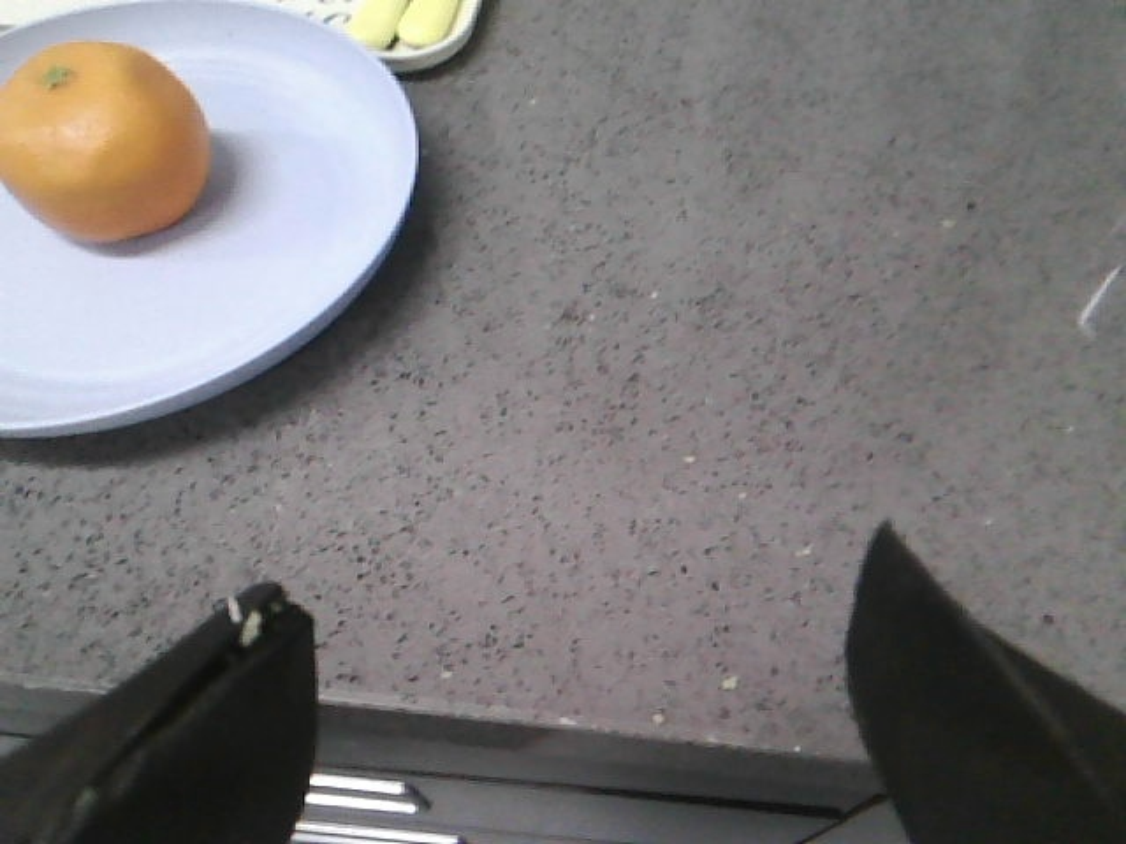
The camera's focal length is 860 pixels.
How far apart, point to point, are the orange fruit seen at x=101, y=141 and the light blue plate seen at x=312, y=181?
That's roughly 0.08 m.
